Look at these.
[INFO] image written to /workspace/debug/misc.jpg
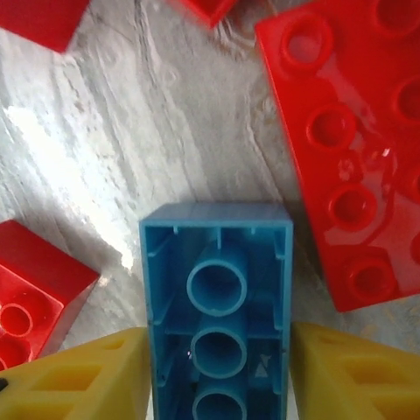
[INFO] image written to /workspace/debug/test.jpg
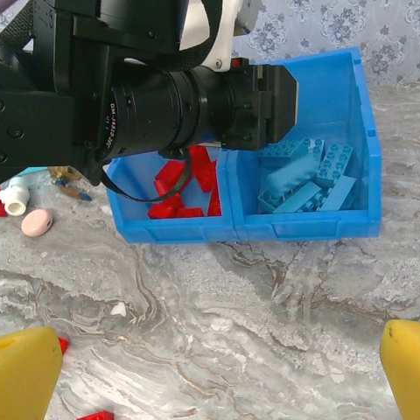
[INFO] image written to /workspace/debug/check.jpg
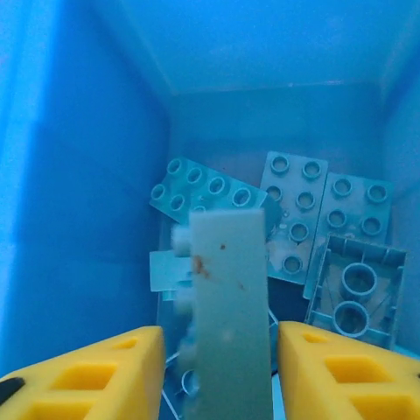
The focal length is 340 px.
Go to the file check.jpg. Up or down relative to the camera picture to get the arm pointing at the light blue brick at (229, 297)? Up.
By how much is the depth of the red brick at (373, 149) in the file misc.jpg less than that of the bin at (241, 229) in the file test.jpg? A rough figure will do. 13 inches.
